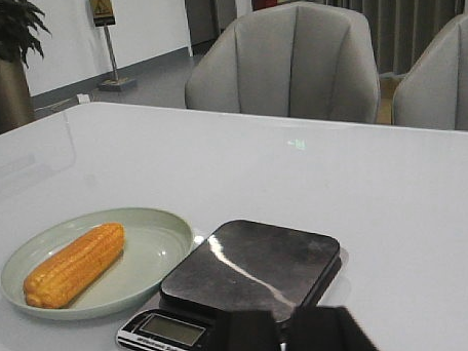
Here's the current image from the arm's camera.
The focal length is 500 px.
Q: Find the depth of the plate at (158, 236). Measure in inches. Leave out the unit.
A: 24
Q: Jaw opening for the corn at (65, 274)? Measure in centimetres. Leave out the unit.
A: 4
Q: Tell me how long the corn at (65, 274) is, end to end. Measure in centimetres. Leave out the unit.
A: 13
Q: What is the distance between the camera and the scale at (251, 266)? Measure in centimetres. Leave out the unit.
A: 48
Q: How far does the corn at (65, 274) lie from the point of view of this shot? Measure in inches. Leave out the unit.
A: 19
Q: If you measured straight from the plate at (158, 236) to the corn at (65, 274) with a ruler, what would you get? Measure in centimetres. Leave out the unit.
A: 13
